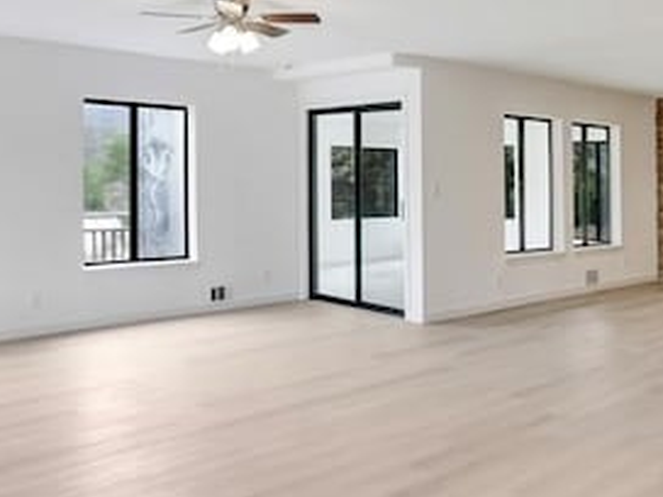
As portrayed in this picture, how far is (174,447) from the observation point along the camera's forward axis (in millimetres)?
3975

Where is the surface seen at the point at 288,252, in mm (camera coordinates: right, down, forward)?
(-447, 14, 8144)

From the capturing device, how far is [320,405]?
4640 millimetres

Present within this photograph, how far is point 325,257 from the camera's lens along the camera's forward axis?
8423 mm

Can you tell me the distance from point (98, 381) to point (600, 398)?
10.5 feet

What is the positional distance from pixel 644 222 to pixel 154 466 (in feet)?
25.4

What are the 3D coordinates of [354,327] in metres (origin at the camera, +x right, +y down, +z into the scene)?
(0.21, 0.68, 6.83)

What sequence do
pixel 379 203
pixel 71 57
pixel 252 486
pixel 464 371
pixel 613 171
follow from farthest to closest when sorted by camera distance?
pixel 613 171 → pixel 379 203 → pixel 71 57 → pixel 464 371 → pixel 252 486

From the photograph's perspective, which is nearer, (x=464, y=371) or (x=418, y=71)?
(x=464, y=371)

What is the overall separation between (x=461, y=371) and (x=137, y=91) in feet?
12.6

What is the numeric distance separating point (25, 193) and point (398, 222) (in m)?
3.44

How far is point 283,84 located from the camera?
796 centimetres

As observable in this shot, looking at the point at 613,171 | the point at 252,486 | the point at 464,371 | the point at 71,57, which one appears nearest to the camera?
the point at 252,486

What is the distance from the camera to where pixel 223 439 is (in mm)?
4078

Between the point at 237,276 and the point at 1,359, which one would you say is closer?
the point at 1,359

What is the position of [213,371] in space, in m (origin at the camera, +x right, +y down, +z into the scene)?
(-0.81, 0.83, 5.39)

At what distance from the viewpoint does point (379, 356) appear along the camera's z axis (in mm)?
5810

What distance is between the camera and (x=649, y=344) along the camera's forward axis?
245 inches

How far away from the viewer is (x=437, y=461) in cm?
377

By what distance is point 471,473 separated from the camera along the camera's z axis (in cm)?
362

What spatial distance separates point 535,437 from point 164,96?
4661mm

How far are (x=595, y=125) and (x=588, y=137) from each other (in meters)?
0.17
